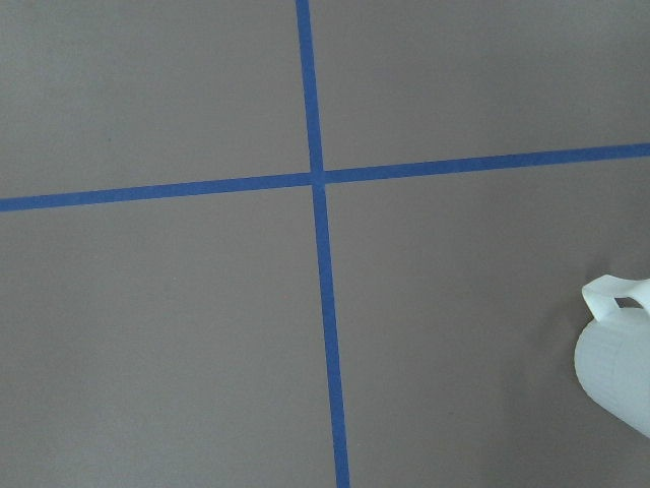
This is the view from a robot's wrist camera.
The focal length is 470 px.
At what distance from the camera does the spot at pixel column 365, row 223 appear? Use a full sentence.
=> Along the camera's viewing axis, the spot at pixel column 365, row 223 is 35.5 cm out.
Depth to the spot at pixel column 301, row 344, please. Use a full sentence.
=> The z-distance from the camera to the spot at pixel column 301, row 344 is 35.5 cm.
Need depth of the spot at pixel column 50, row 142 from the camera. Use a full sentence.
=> By my estimate, the spot at pixel column 50, row 142 is 36.7 cm from the camera.
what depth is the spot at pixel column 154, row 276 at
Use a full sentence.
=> The spot at pixel column 154, row 276 lies at roughly 36.2 cm from the camera.
